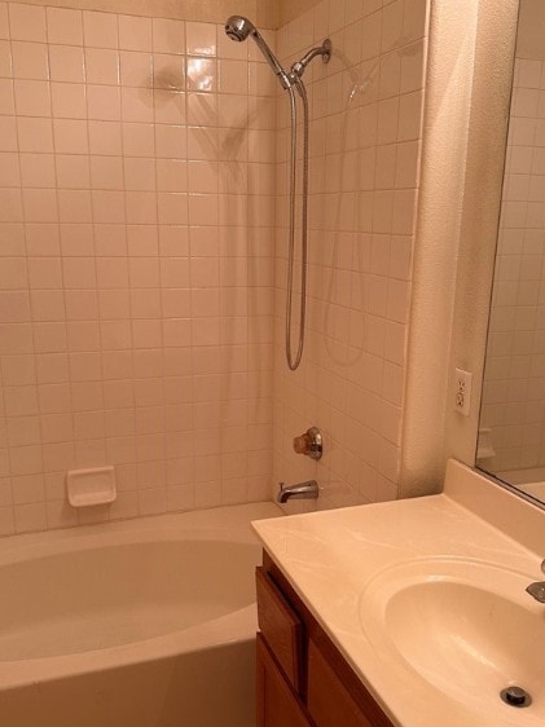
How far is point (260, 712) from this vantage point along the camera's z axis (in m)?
1.52

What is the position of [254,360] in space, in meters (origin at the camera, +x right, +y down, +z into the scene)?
(-0.06, -0.01, 2.42)

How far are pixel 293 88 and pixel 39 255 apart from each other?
91cm

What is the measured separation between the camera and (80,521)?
2.35 m

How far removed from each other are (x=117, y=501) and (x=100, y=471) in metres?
0.14

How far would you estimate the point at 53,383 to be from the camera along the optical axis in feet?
7.29

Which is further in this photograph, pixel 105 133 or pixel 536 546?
pixel 105 133

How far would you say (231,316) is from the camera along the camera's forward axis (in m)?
2.37

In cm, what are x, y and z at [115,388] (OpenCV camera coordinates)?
(-53, 9, 229)

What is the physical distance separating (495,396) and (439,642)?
0.55m

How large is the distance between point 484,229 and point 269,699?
114cm

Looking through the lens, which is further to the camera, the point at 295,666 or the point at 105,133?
the point at 105,133

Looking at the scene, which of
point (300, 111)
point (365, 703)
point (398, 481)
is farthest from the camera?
point (300, 111)

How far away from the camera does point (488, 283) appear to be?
1.47m

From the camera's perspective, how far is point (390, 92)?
1.57 metres

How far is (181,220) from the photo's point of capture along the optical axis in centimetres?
225

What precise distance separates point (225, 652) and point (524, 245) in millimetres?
1253

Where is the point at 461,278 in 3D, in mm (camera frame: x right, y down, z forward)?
(430, -192, 1536)

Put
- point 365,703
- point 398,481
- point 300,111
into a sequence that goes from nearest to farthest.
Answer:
point 365,703 < point 398,481 < point 300,111

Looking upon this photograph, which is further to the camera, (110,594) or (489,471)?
(110,594)

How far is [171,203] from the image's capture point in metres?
2.23

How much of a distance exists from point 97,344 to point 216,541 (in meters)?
0.78

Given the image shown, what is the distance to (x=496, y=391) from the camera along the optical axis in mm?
1465
